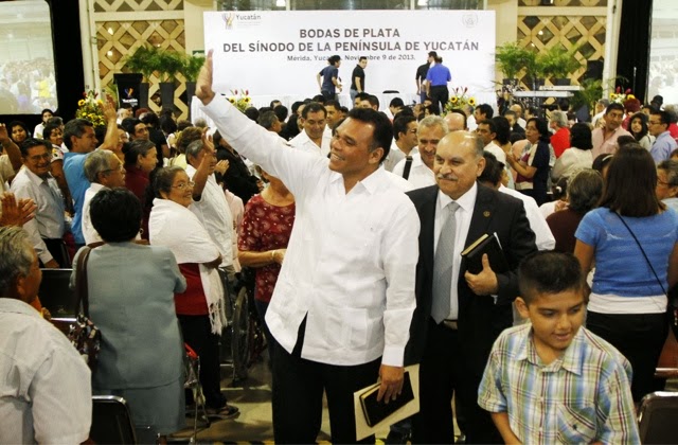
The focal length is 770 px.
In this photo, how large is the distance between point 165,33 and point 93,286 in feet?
51.6

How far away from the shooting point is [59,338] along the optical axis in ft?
6.14

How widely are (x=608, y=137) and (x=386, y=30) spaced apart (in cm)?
981

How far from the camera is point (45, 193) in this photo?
199 inches

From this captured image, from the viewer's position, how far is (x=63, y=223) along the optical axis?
17.0ft

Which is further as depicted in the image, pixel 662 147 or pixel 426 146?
pixel 662 147

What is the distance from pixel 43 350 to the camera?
1.82 m

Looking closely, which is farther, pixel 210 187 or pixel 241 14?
pixel 241 14

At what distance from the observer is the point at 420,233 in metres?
2.80

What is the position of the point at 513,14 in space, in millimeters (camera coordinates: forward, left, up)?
(17219, -3918, 4680)

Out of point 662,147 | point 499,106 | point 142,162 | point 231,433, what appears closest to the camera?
point 231,433

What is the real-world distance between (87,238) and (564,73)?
517 inches

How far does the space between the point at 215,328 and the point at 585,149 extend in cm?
353

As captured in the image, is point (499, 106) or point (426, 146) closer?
point (426, 146)

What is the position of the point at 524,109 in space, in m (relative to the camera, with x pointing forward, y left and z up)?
(11.90, -2.89, 1.75)

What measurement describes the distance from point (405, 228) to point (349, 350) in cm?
44

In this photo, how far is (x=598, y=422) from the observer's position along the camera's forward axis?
6.21 feet

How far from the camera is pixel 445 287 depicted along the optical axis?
278 cm

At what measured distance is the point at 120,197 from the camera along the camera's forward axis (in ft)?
9.41

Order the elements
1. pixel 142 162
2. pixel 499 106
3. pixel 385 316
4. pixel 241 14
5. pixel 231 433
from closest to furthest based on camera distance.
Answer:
pixel 385 316
pixel 231 433
pixel 142 162
pixel 499 106
pixel 241 14

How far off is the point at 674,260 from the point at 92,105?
709 centimetres

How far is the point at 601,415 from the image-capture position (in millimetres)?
1880

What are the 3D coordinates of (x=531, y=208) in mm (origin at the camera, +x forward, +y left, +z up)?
(3193, -802, 60)
